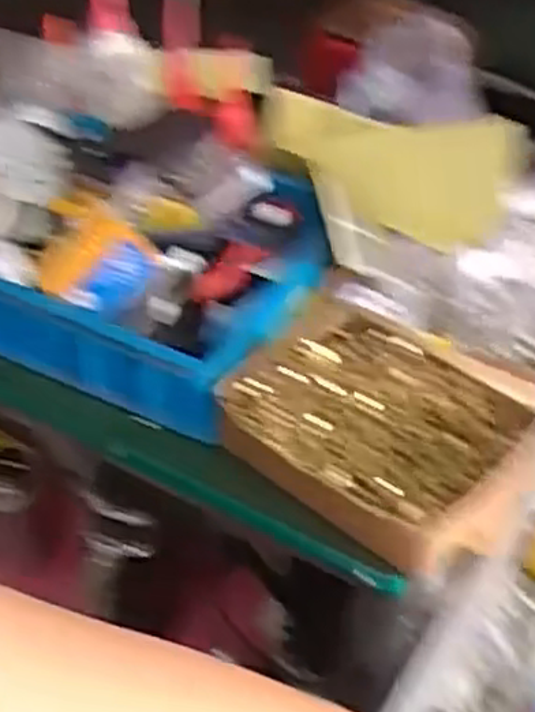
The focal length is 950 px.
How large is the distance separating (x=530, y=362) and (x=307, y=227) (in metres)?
0.240

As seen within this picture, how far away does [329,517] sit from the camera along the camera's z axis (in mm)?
699

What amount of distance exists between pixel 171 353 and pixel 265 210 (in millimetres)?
219

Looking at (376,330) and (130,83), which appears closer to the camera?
(376,330)

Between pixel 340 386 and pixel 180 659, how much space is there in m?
0.497

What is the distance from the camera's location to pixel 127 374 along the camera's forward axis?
2.525 ft

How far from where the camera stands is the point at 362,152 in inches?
38.69

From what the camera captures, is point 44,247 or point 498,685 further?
point 44,247

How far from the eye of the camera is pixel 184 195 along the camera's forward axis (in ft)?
2.966

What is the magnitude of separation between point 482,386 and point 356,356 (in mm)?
107

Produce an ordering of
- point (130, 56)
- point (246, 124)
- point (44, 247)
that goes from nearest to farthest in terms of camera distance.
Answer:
point (44, 247) < point (246, 124) < point (130, 56)

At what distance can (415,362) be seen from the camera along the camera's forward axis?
80.2 cm

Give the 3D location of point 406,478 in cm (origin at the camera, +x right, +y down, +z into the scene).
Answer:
(10.5, 9.3, 71.6)

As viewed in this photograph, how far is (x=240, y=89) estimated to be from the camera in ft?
4.007

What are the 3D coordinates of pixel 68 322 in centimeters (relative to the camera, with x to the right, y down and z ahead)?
(-16.1, -2.6, 77.7)

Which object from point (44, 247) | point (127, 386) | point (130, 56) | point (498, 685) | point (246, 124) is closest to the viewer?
point (498, 685)

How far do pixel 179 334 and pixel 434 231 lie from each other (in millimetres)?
340

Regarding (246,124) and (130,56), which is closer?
(246,124)

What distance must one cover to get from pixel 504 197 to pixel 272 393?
0.344 m

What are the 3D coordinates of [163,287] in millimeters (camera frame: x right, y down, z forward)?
(-90, -59, 829)

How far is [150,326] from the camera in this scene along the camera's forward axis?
30.83 inches

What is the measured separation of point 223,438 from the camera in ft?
2.524

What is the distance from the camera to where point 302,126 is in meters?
0.993
